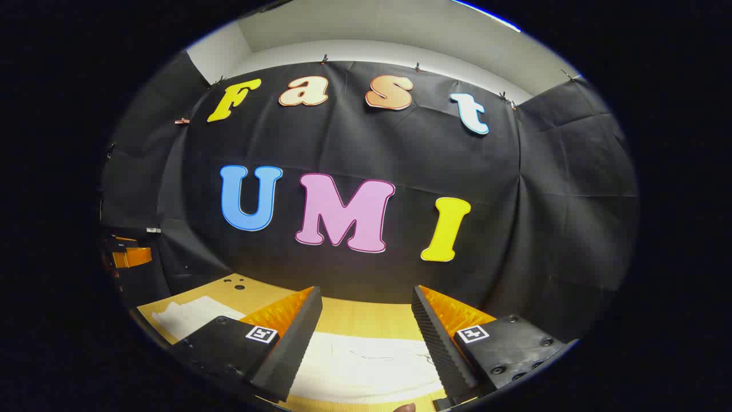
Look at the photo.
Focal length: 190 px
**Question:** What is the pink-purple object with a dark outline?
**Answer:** A letter M

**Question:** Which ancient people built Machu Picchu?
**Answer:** The Inca

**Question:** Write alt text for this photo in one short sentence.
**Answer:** A fisheye view past two gripper jaws shows colourful letters spelling "Fast UMI" on a black cloth backdrop.

**Question:** Measure how far the table at pixel 269,289 and the surface at 404,218 are from each other. Tell me briefly.
**Answer:** roughly 77.3 centimetres

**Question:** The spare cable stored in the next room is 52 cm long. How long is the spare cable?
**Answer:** 52 cm

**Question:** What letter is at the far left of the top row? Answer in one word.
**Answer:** F

